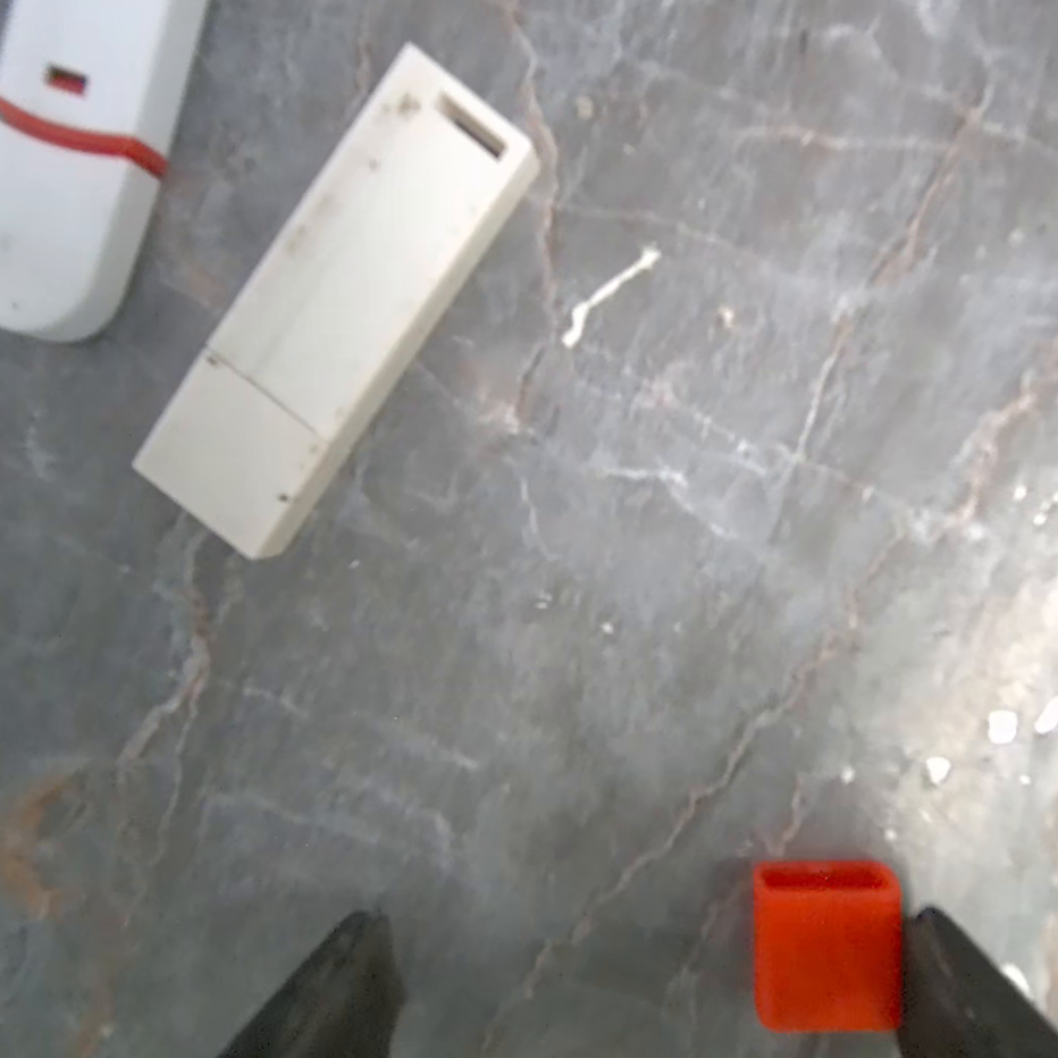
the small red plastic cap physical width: 2 centimetres
